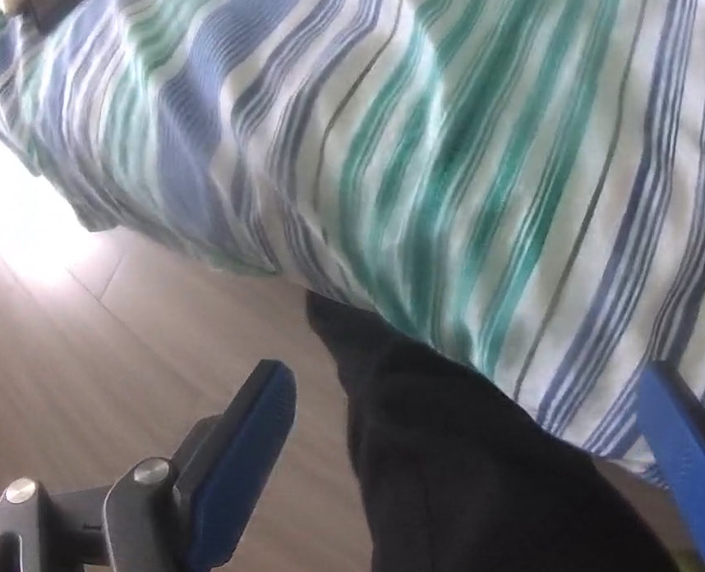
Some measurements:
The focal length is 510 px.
<question>Which of pixel (x=639, y=24) and pixel (x=439, y=391) is at the greater distance from the camera?</question>
<answer>pixel (x=439, y=391)</answer>
<question>Which of pixel (x=279, y=325) and pixel (x=380, y=395) is at the greater distance from the camera?</question>
<answer>pixel (x=279, y=325)</answer>
<question>Which of pixel (x=380, y=42) and pixel (x=43, y=325) is at the greater distance from the camera?</question>
<answer>pixel (x=43, y=325)</answer>
<question>In this picture, how far from the camera is pixel (x=114, y=318)? Report lengths in m. No need to be exact.</question>
<answer>0.83</answer>
<question>what is distance between pixel (x=639, y=24) and pixel (x=114, y=318)
Report lengths in m. No need to be exact.</question>
<answer>0.87</answer>
<question>Between pixel (x=380, y=42) and pixel (x=380, y=395), how far is it? Report lengths in m. No need to be exact.</question>
<answer>0.20</answer>
